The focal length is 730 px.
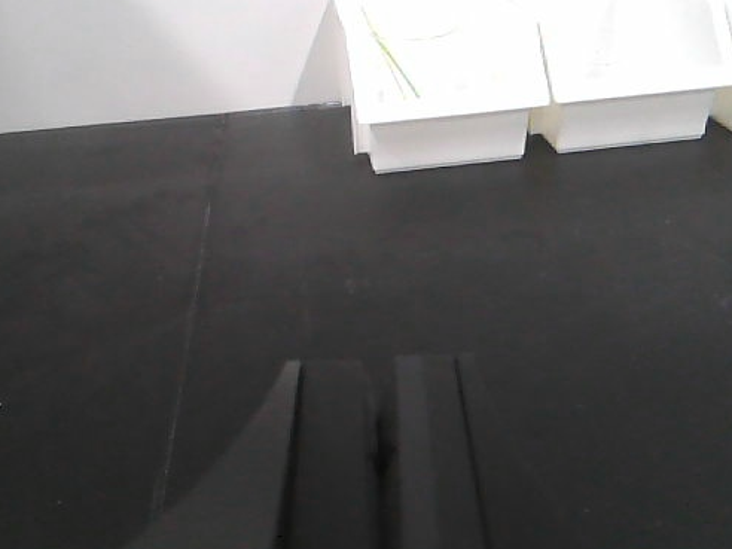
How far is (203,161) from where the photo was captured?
0.665 metres

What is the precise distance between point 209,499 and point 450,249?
1.394 ft

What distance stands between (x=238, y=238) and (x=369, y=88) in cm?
15.7

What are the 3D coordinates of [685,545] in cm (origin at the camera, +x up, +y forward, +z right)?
(-10.6, 29.1, 12.5)

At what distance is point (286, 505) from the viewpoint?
0.265 feet

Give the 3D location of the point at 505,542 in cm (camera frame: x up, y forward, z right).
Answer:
(-2.7, 7.5, 1.4)

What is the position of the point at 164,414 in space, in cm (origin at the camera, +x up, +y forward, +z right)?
(-7.1, 37.6, -10.2)

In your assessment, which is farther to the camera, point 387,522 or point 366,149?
point 366,149

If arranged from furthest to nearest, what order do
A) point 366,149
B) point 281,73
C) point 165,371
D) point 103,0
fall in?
point 281,73, point 103,0, point 366,149, point 165,371

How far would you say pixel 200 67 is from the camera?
75.6 cm

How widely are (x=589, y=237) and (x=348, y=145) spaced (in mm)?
266

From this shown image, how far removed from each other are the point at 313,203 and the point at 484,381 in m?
0.247

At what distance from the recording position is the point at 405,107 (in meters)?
0.561

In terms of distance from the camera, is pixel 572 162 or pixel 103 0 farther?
pixel 103 0

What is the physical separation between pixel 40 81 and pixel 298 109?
0.265 m

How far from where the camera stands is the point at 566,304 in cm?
43.3

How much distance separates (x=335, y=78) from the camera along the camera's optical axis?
77.7 cm

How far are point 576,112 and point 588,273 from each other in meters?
0.193

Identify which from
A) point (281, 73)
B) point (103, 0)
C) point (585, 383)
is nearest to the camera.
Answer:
point (585, 383)

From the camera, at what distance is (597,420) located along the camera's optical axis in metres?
0.351

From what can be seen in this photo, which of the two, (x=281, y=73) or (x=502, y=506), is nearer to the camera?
(x=502, y=506)

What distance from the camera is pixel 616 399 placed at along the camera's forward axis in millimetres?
362

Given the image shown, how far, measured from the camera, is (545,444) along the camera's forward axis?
34.1 centimetres
